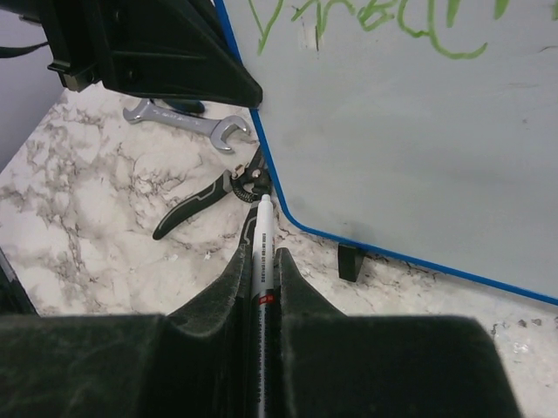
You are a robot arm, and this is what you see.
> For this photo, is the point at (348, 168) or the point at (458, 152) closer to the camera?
That's the point at (458, 152).
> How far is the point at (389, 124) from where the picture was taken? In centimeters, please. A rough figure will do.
Roughly 17 cm from the viewpoint.
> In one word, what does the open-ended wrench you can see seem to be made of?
Metal
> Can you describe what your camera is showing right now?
I see a white board with a blue edge and green handwriting on it, standing over a white surface with grey marbling. Some hand tools lie on the surface to the left of the board. Dark gripper parts show at the top left and along the bottom, with a slim white-tipped object pointing up between the lower ones.
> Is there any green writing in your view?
Yes, on the white board.
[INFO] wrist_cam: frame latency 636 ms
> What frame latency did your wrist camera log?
The logged frame latency was 636 ms.
